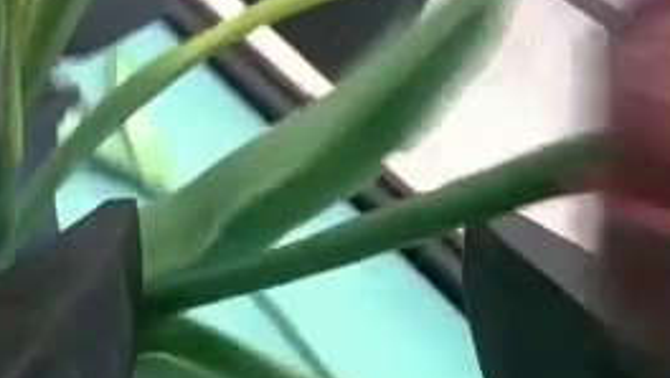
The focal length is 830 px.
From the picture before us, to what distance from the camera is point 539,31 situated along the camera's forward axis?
5.619 ft

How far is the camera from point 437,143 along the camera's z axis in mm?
1490

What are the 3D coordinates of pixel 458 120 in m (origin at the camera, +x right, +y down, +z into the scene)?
(0.219, -0.129, 1.532)

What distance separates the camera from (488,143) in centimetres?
152.1

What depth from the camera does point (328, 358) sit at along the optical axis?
337mm

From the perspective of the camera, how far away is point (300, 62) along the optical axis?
1.305 ft

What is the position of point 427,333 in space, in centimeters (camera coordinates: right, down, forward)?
(3.7, 5.9, 35.4)

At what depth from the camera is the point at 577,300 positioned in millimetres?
82

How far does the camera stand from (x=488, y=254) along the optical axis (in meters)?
0.101

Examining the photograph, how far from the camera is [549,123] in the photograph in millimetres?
1587

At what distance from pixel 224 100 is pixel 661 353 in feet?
1.095

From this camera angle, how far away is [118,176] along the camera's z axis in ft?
1.147

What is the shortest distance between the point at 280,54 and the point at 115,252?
0.314 metres

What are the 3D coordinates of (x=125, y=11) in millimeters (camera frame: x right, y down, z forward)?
(-53, -45, 198)
